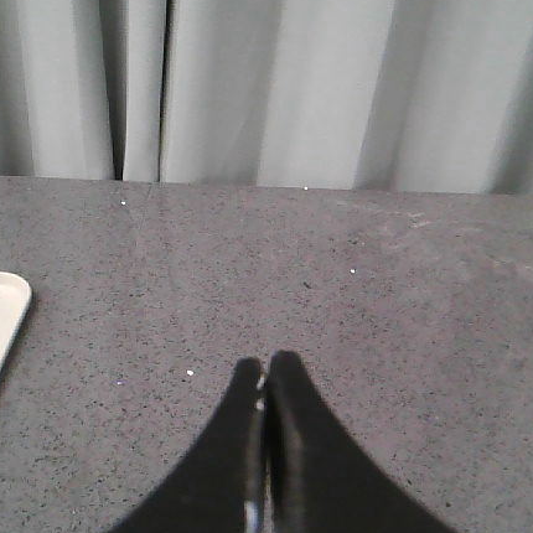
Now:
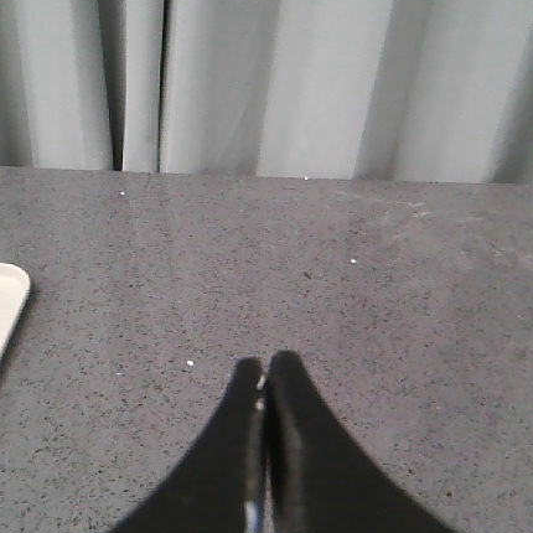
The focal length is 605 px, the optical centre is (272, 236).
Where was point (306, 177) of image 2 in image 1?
[306, 187]
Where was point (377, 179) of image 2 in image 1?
[377, 189]
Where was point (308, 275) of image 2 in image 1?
[307, 285]
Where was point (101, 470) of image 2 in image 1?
[100, 479]
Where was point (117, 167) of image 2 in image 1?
[117, 177]
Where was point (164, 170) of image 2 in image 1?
[164, 179]
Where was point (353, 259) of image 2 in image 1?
[353, 269]
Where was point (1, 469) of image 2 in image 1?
[1, 478]
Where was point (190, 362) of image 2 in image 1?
[190, 372]
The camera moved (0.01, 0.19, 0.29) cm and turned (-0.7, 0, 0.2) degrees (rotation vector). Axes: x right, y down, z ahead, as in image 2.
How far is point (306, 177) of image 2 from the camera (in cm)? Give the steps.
In image 1: (306, 187)
Lens distortion: small
With the camera's turn undone = (306, 187) rotated by (0.7, 0, -0.2) degrees = (306, 179)
Disparity in y = 179 − 177 = 2 px, too small to triangulate
Depth by eye ≈ 75.7 cm
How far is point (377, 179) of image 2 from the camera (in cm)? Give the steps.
In image 1: (377, 189)
Lens distortion: small
With the camera's turn undone = (377, 189) rotated by (0.7, 0, -0.2) degrees = (377, 181)
Disparity in y = 181 − 179 = 2 px, too small to triangulate
Depth by eye ≈ 77.7 cm
